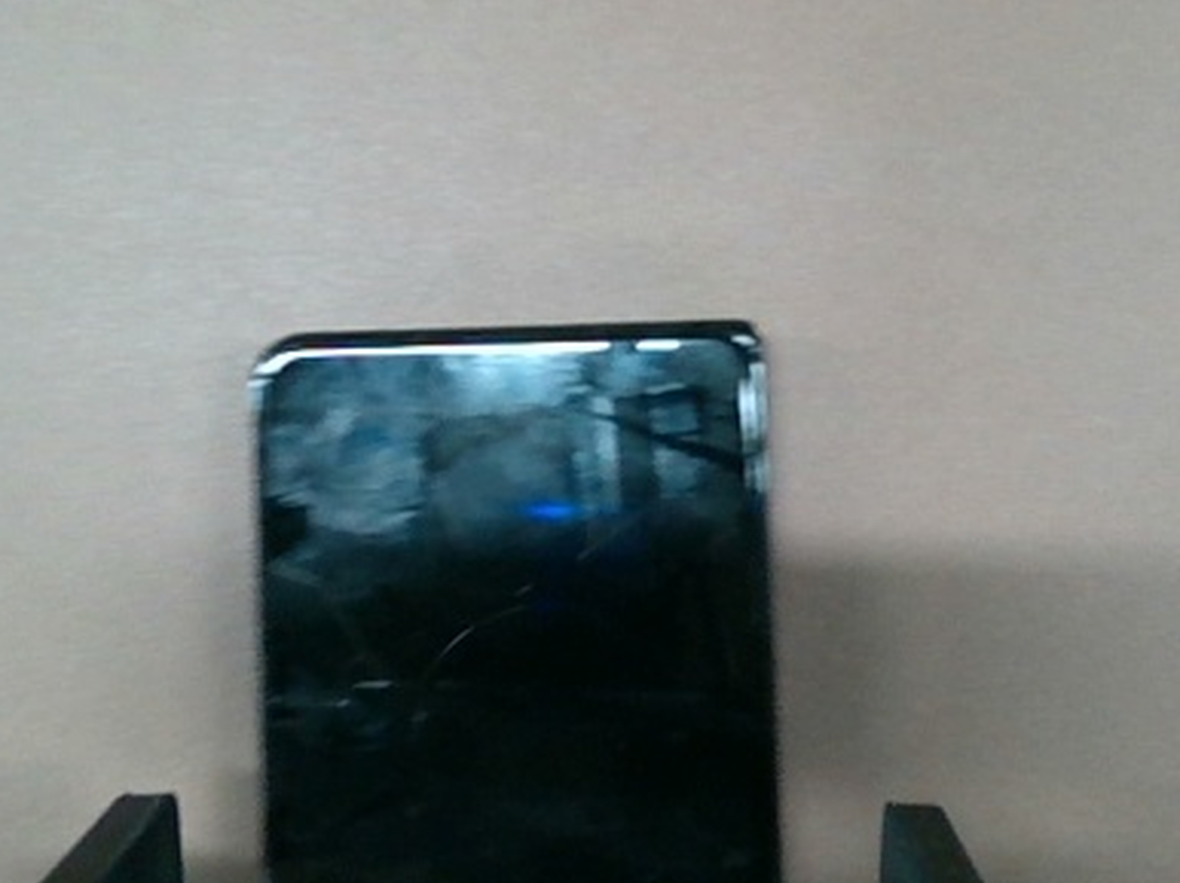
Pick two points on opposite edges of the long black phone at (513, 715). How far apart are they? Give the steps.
Actual span ≈ 6.8 cm
Edge pixels: (259, 721), (776, 709)
Span in the image = √((776 − 259)² + (721 − 709)²) = 517 px
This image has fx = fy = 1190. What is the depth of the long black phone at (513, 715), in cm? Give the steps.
Depth = focal length × actual span ÷ span in the image = 1190 × 6.8 ÷ 517 = 15.7 cm
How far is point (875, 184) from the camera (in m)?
0.176
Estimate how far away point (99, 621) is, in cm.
17.1
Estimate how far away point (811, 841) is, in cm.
17.3
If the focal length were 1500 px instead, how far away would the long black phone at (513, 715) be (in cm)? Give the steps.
Depth = focal length × actual span ÷ span in the image = 1500 × 6.8 ÷ 517 = 19.7 cm
